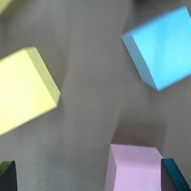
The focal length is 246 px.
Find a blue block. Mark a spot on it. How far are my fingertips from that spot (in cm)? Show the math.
Where the fingertips would meet: at (88, 164), depth ≈ 16.4 cm
Blue block: at (167, 48), depth ≈ 23.8 cm
Forward = object depth − fingertip depth = 23.8 − 16.4 = 7.4 cm
Right of the fingertips ≈ 7.1 cm
Down from the fingertips ≈ -8.5 cm
Straight-line distance = √(forward² + right² + down²) = √(7.4² + 7.1² + (-8.5)²) = 13.3 cm
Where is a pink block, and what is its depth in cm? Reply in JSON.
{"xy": [134, 181], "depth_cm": 25.0}
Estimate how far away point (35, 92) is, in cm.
22.8
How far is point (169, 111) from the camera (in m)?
0.308
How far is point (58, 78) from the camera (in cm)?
28.8
